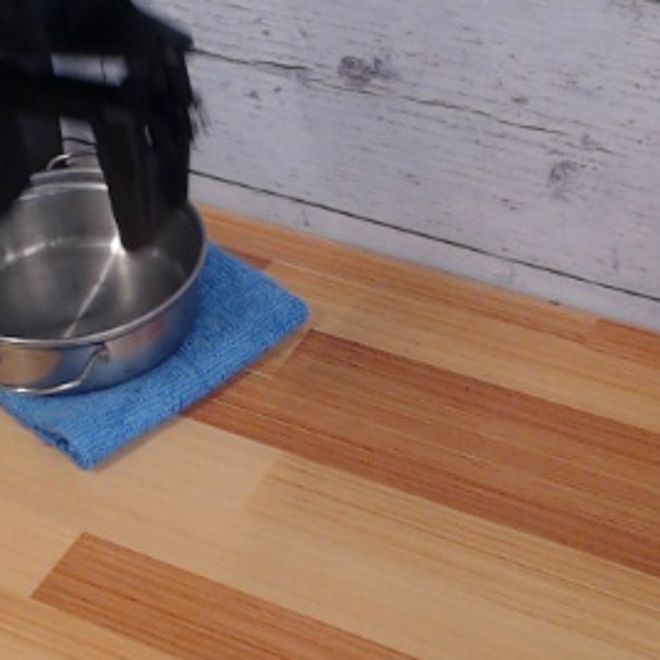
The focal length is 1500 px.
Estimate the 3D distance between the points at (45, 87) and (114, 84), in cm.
2.0
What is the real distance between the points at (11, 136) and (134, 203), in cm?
6.5
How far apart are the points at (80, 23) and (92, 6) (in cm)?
0.9
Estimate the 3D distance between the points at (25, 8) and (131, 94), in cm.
3.5
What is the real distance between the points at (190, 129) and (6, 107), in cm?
6.1
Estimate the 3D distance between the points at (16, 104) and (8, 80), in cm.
0.7
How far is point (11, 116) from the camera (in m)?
0.458
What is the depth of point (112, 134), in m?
0.402
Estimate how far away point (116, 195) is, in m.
0.420
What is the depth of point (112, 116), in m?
0.399
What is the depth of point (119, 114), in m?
0.398
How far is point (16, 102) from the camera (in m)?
0.427
